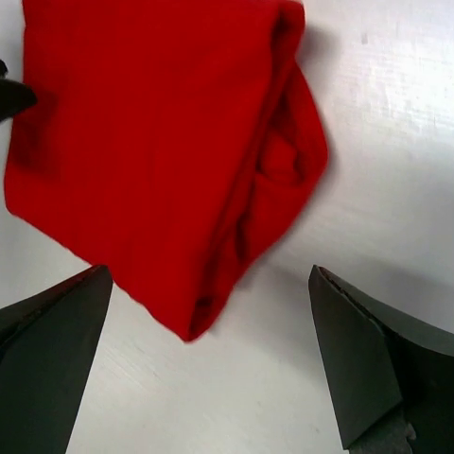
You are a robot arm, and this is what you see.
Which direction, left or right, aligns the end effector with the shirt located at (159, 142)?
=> I'm going with left.
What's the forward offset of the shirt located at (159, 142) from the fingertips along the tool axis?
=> 12.3 cm in the pointing direction.
